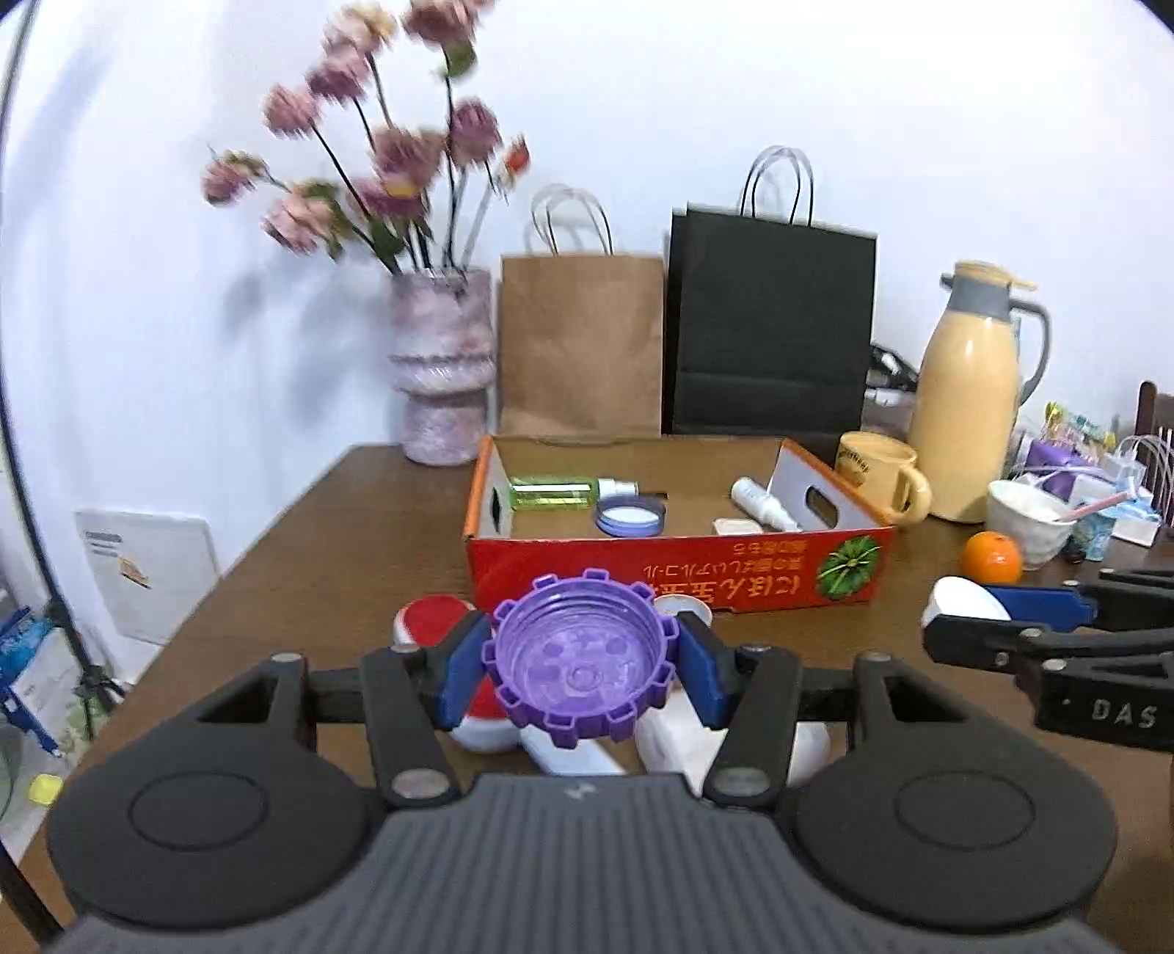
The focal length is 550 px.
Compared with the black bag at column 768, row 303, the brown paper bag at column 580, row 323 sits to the left in the photo.
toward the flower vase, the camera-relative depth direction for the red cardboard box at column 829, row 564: farther
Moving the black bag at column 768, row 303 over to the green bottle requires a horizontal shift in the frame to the left.
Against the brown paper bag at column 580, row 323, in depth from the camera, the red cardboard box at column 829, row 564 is closer.
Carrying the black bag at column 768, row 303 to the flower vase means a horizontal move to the left in the frame.
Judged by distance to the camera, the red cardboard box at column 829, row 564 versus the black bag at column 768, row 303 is closer.
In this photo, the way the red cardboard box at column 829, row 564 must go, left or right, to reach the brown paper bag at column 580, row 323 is left.
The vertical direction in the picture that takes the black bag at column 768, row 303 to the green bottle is down.
